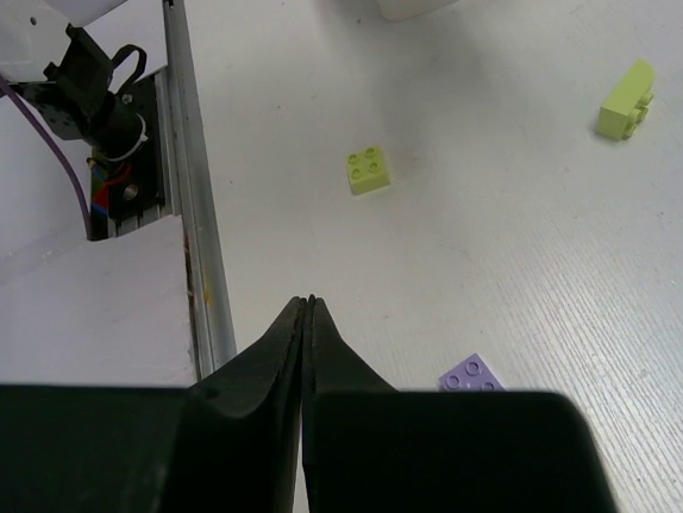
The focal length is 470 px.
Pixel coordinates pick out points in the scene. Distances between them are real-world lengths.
The distance of the spot at (434, 100) from the spot at (351, 262) is about 17 cm.
The camera is separated from the spot at (138, 70) by 57 cm.
Seen from the camera, the spot at (351, 262) lies at a depth of 40 cm.
The spot at (641, 249) sits 32 cm from the camera.
The distance from the camera to the spot at (388, 189) is 41 cm.
The distance from the spot at (138, 70) to the spot at (388, 189) is 38 cm.
The estimated depth of the spot at (434, 100) from the camera is 43 cm.
The spot at (457, 206) lies at roughly 38 cm from the camera.
